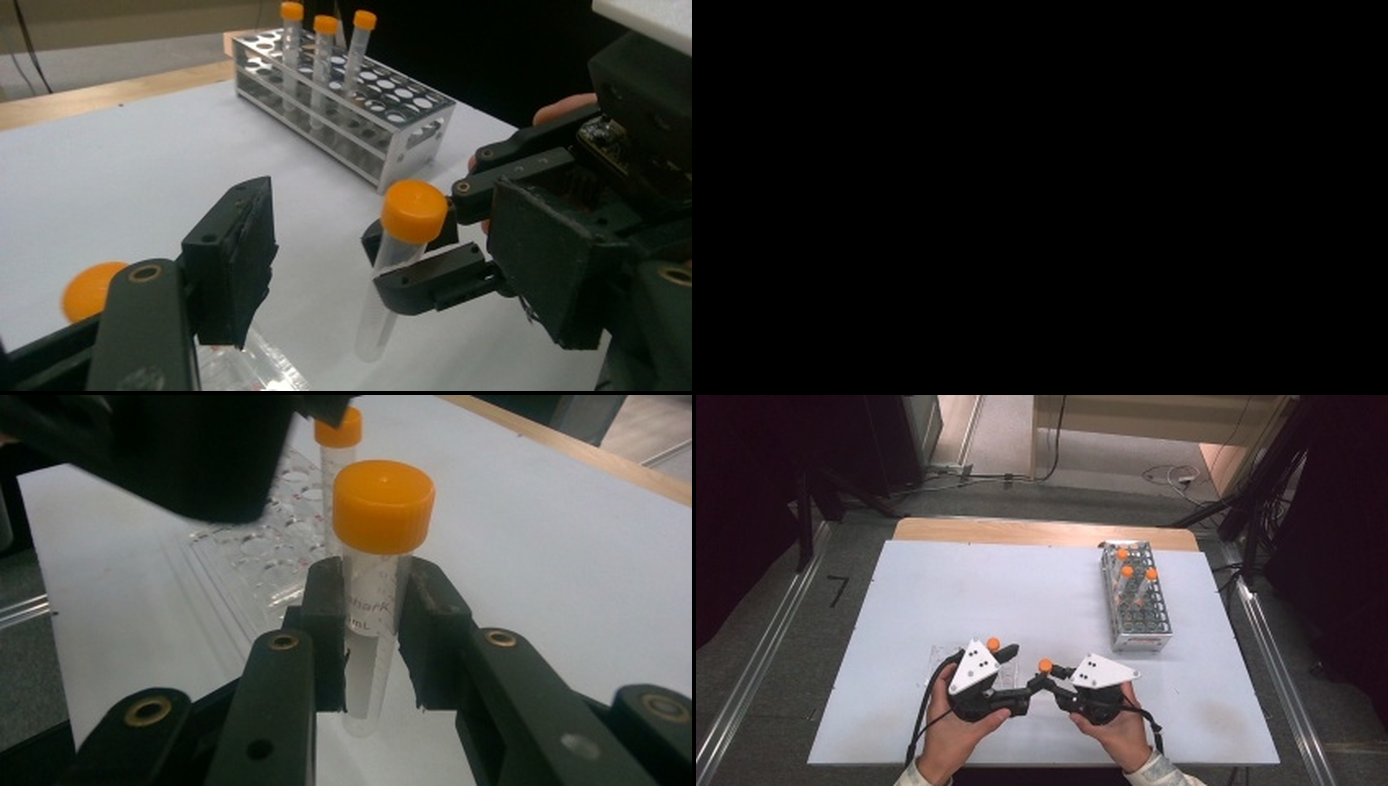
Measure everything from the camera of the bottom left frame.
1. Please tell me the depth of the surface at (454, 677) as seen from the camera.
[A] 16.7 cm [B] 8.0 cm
B
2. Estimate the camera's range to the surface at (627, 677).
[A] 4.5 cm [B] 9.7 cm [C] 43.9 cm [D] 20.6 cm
D
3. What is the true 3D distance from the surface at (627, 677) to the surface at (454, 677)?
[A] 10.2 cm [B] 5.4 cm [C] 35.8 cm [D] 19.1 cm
D
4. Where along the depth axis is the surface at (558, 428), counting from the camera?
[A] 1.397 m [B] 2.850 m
A
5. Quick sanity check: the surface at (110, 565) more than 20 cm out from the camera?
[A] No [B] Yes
B
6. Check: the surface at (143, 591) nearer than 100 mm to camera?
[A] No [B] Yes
A
